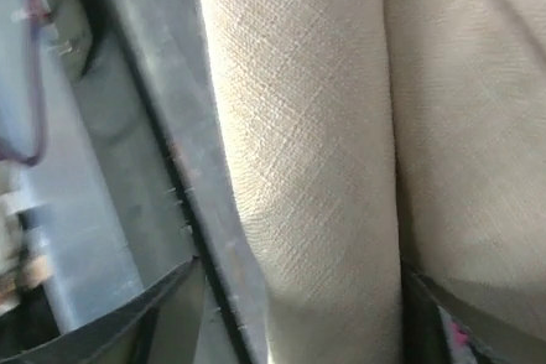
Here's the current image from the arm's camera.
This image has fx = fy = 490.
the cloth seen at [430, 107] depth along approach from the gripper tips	0.9 in
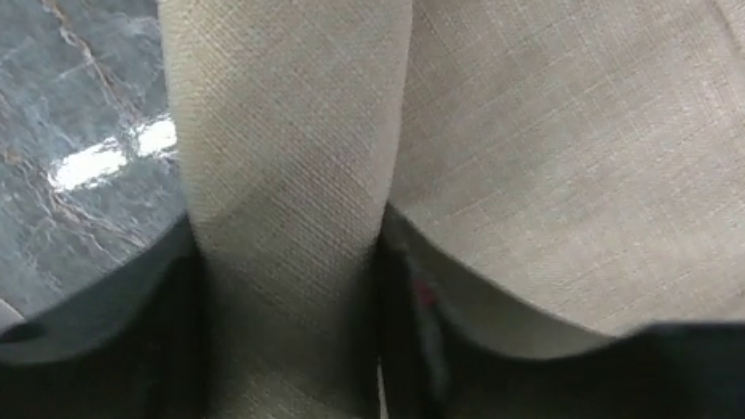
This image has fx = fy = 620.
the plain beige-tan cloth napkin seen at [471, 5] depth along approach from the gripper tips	1.1 in
